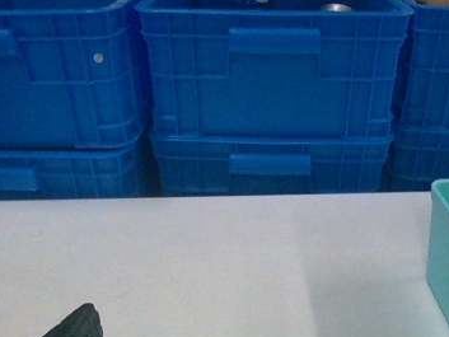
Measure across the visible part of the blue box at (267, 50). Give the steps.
Physical size ≈ 29.1 cm
Edge pixels: (149, 50), (398, 50)
Size in the image = 398 − 149 = 249 px
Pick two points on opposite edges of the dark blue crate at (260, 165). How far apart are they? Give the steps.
Physical size ≈ 29.3 cm
Edge pixels: (159, 165), (382, 165)
Size in the image = 382 − 159 = 223 px
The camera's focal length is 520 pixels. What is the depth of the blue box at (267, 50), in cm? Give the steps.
Distance = focal length × physical size / size in the image = 520 × 29.1 / 249 = 60.8 cm
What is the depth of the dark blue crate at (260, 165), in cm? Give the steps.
Distance = focal length × physical size / size in the image = 520 × 29.3 / 223 = 68.3 cm
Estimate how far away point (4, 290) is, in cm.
48.3
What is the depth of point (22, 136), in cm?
60.2
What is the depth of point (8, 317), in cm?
45.2
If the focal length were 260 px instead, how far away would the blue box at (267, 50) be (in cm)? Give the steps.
Distance = focal length × physical size / size in the image = 260 × 29.1 / 249 = 30.4 cm
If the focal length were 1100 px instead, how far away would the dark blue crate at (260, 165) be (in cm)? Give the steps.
Distance = focal length × physical size / size in the image = 1100 × 29.3 / 223 = 144.5 cm
